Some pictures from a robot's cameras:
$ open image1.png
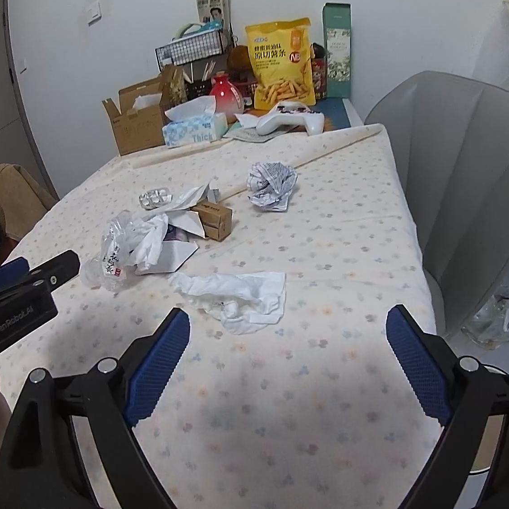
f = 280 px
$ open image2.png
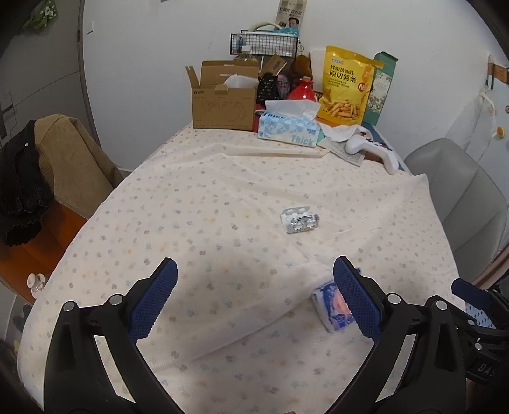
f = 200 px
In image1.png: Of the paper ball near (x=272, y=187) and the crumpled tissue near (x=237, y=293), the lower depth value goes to the crumpled tissue.
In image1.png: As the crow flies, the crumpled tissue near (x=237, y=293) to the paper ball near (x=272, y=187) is 17.8 centimetres.
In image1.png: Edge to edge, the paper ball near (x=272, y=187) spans 6.3 centimetres.
